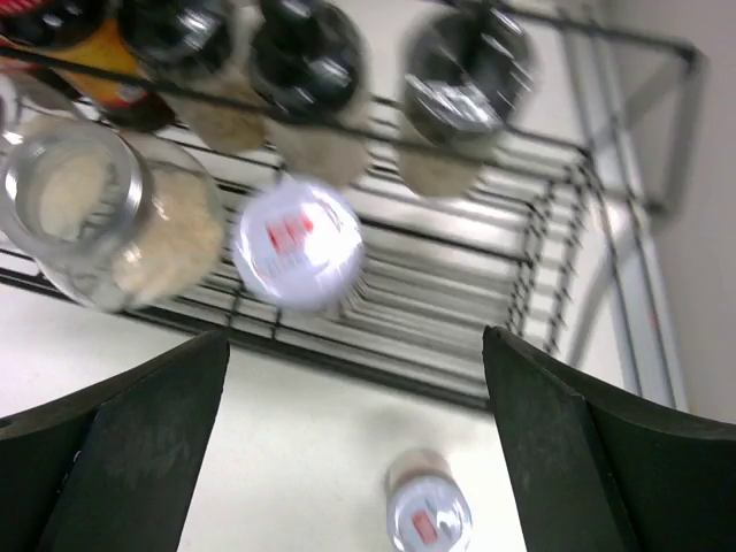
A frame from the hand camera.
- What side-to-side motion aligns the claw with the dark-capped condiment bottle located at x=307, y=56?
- Left by 2.2 centimeters
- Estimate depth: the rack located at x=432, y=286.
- 43.9 centimeters
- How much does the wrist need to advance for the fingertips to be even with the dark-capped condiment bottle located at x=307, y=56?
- 12.0 centimeters
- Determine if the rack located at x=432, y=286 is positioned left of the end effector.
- No
